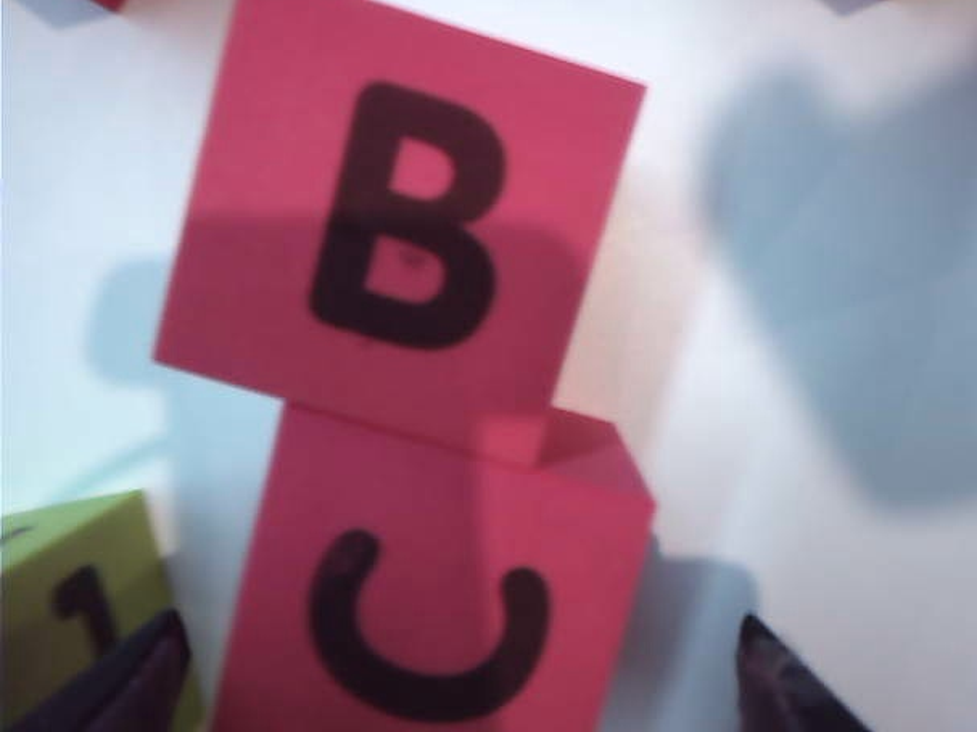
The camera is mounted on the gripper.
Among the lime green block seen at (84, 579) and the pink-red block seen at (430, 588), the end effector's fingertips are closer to the pink-red block.
